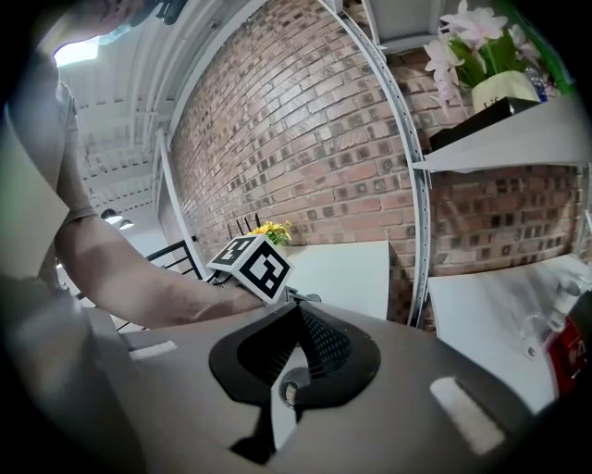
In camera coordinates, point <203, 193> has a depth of 1.132 m.
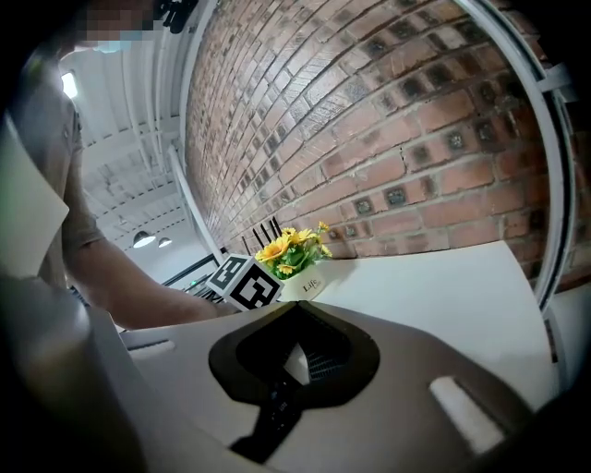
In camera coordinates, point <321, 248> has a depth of 0.324 m.
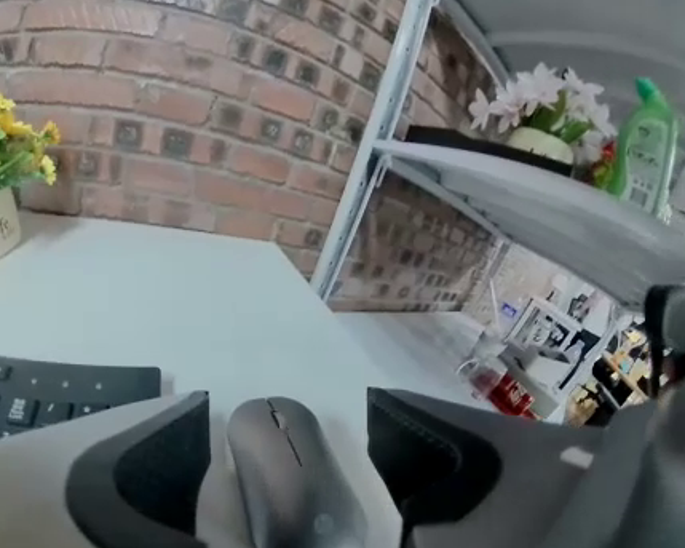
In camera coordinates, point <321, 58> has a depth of 0.357 m.
